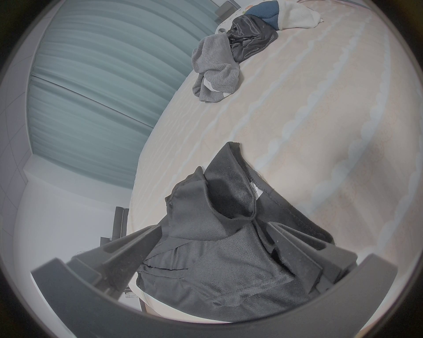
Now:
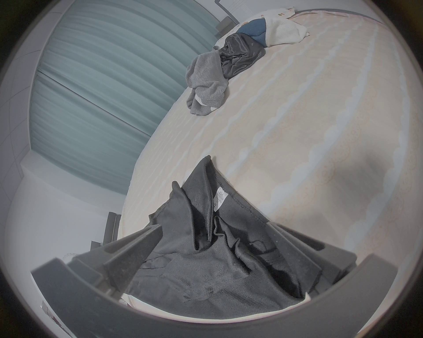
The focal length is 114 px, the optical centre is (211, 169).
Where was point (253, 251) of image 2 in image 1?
hidden
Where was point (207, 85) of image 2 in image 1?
[219, 68]
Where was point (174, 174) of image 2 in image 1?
[186, 168]
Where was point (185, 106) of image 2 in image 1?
[191, 94]
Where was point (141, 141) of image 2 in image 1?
[144, 134]
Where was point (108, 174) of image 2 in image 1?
[113, 169]
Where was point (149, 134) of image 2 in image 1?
[152, 126]
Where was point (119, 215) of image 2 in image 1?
[126, 209]
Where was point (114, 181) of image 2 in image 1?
[119, 176]
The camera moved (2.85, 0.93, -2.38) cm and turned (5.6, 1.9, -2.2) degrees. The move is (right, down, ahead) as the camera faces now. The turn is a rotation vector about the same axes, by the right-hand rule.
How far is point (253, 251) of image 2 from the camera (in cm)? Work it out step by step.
Match in image 1: hidden, so can't triangulate
Depth by eye ≈ 9.2 cm
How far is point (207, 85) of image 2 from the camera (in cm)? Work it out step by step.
Match in image 1: (219, 68)
Lens distortion: too large to triangulate
Depth by eye ≈ 24.9 cm
